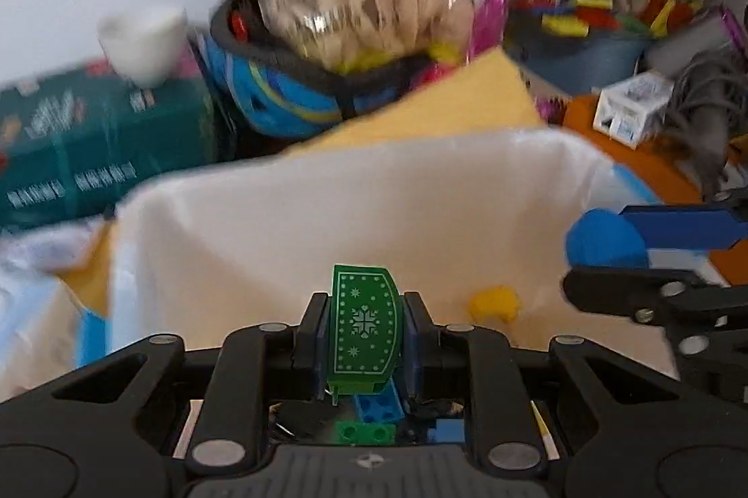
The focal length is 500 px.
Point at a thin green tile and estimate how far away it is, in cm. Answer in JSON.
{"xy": [363, 330], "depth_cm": 13.4}
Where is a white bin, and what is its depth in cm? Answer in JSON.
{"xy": [365, 212], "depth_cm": 28.9}
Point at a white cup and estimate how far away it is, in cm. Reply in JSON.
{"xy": [143, 42], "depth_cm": 43.4}
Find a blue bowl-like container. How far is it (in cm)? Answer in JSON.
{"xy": [271, 98], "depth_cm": 47.8}
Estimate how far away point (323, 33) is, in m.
0.455
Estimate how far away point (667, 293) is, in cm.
12.9
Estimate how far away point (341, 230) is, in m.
0.292
